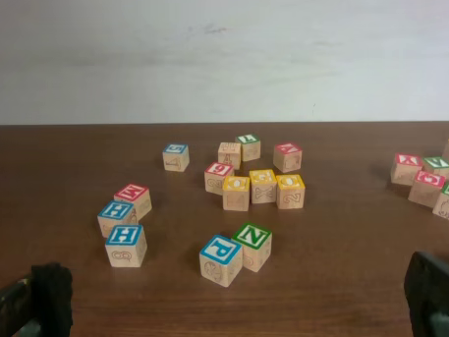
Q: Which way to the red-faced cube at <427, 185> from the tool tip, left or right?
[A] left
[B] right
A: [B] right
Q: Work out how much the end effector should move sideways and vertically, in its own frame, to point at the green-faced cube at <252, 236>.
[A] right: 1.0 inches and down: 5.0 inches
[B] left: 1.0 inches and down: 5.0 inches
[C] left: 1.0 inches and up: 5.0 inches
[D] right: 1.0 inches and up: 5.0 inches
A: [A] right: 1.0 inches and down: 5.0 inches
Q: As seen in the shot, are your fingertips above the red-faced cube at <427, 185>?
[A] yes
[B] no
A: [B] no
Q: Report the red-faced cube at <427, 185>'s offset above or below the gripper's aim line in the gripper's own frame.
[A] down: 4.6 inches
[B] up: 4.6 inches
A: [A] down: 4.6 inches
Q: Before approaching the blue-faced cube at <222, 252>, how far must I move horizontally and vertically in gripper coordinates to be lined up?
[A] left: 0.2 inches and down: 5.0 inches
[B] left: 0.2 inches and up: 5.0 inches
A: [A] left: 0.2 inches and down: 5.0 inches
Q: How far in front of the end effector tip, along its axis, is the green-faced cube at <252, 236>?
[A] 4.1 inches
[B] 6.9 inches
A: [B] 6.9 inches
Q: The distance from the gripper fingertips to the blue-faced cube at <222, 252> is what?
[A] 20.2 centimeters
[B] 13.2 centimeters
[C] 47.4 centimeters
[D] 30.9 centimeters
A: [A] 20.2 centimeters
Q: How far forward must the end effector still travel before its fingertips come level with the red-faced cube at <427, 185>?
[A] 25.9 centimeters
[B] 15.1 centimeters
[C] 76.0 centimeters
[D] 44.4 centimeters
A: [A] 25.9 centimeters
